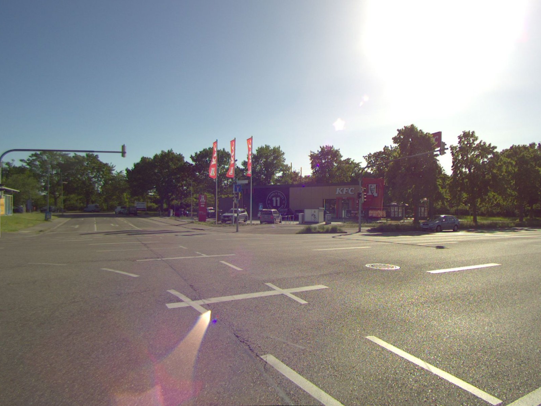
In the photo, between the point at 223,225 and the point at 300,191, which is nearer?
the point at 223,225

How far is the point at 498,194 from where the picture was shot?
1697 inches

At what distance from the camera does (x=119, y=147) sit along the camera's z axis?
24.7m

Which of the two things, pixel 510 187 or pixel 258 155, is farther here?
pixel 258 155

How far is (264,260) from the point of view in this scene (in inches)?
354

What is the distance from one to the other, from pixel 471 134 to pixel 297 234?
118 feet

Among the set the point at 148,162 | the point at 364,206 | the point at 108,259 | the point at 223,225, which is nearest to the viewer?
the point at 108,259

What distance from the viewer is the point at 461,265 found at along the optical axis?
8.45 metres

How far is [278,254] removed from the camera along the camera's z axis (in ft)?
32.8

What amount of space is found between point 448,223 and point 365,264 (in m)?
24.9

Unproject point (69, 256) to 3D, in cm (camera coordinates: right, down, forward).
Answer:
(-598, 153, 1021)

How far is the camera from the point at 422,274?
730 cm

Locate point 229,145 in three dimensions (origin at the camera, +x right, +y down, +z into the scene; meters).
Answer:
(-4.47, -6.09, 37.25)

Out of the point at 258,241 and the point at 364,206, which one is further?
the point at 364,206

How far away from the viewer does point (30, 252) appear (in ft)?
37.5

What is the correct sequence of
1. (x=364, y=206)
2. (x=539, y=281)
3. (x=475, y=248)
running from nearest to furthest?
(x=539, y=281) < (x=475, y=248) < (x=364, y=206)

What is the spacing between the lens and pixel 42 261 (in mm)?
9165

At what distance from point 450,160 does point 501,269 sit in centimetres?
4322

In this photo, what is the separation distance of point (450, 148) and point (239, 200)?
33.5 metres

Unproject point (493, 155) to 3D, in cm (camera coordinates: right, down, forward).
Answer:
(2965, -609, 4281)

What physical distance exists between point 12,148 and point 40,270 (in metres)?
18.6

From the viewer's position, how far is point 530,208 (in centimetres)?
7260

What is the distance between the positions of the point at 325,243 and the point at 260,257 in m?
5.51
